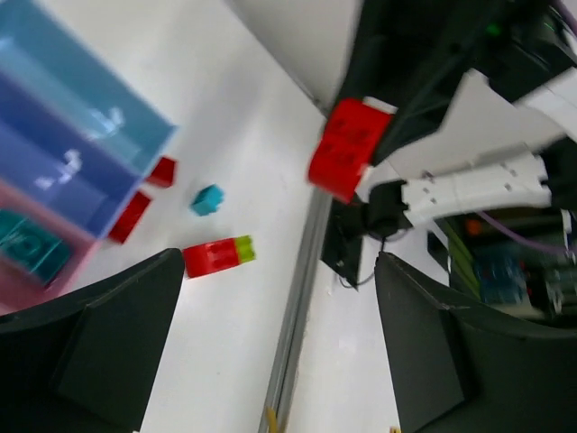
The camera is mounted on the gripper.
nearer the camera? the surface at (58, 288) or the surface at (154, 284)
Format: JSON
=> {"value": "surface at (154, 284)"}
